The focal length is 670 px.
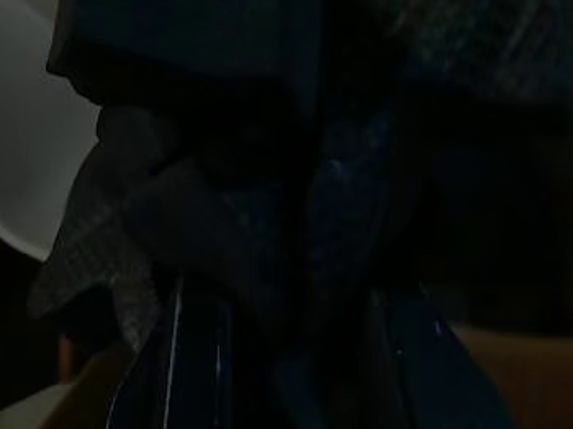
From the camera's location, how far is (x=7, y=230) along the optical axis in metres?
1.003

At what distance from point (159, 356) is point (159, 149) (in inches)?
1.08

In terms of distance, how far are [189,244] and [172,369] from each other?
0.019 meters

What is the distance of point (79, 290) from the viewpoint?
0.120 metres

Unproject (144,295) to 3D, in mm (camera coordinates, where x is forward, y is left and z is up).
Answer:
(104, 22, -13)

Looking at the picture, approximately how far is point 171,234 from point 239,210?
0.013 metres

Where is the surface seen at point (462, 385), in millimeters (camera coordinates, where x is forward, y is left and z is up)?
(78, -20, -19)

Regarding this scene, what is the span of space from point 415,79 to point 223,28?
2.6 cm

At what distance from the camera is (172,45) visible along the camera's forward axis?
0.075 metres

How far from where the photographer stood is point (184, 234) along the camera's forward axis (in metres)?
0.088

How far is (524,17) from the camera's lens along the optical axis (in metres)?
0.079

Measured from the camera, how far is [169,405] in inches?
2.79

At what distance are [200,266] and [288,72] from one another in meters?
0.028

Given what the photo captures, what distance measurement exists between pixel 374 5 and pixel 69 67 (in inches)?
1.60

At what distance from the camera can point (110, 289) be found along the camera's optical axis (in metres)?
0.117

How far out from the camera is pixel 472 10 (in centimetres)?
8.1

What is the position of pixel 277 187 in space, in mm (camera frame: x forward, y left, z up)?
(87, 1, 4)

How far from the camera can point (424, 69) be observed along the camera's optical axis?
8.5cm
